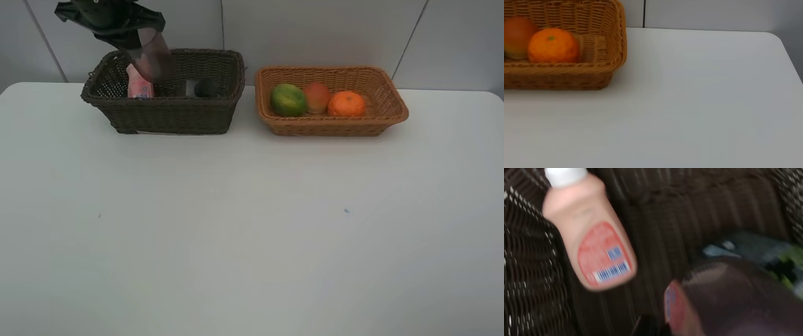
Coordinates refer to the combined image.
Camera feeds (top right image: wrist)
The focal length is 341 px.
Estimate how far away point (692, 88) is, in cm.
56.5
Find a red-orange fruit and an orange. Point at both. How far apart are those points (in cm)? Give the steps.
Red-orange fruit: pixel (516, 35), depth ~ 52.2 cm
Orange: pixel (553, 46), depth ~ 50.0 cm
Gap across the image ~ 6.5 cm
Depth gap = 52.2 - 50.0 = 2.2 cm
Total distance = sqrt(gap across the image**2 + depth gap**2) = sqrt(6.5**2 + 2.2**2) = 6.9 cm
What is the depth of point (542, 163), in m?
0.444
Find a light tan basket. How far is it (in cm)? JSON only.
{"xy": [605, 46], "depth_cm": 59.9}
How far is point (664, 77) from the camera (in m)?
0.576
